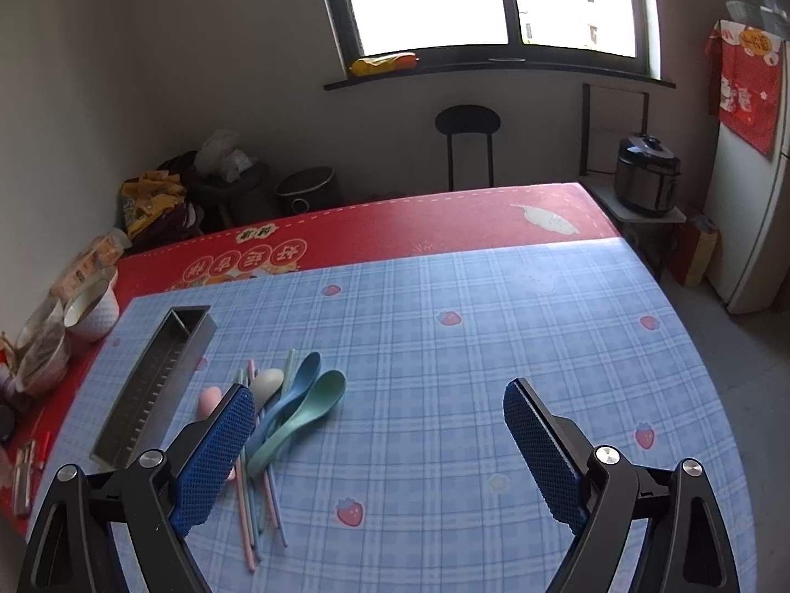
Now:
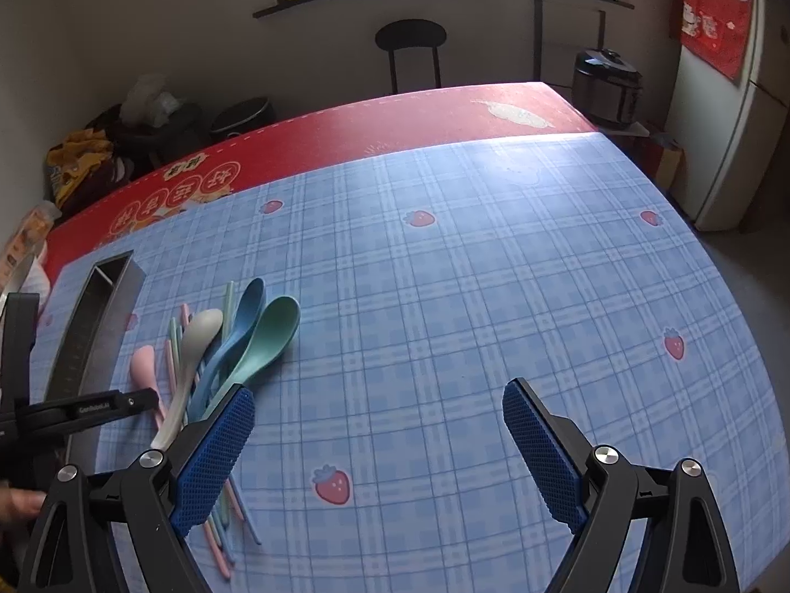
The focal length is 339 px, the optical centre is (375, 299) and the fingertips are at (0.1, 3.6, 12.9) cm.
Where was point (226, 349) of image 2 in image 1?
[284, 403]
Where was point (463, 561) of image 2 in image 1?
[436, 581]
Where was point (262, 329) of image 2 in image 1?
[314, 392]
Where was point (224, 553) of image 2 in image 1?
[254, 551]
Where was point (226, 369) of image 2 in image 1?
[282, 417]
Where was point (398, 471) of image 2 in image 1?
[400, 508]
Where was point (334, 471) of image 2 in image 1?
[353, 502]
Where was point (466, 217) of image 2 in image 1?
[487, 320]
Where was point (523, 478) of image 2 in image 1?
[492, 527]
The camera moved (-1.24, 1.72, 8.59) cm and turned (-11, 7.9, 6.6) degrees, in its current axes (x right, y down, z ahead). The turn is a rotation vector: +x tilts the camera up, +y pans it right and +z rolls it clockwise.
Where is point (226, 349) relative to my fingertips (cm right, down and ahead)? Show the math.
In image 1: (284, 403)
Lens distortion: too large to triangulate
Estimated depth ≈ 25.5 cm
Right of the camera ≈ -12.1 cm
Down from the camera ≈ 4.1 cm
Offset = (right, down, depth) - fingertips = (-12.1, 4.1, 25.5) - (0.1, 3.6, 12.9) = (-12.2, 0.5, 12.6) cm
Between the fingers? no
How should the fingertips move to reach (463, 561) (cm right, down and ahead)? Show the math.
In image 1: (436, 581)
Lens distortion: too large to triangulate
Estimated depth ≈ 15.7 cm
Right of the camera ≈ 5.4 cm
Down from the camera ≈ 16.2 cm
Offset = (right, down, depth) - fingertips = (5.4, 16.2, 15.7) - (0.1, 3.6, 12.9) = (5.3, 12.6, 2.8) cm
Between the fingers? no
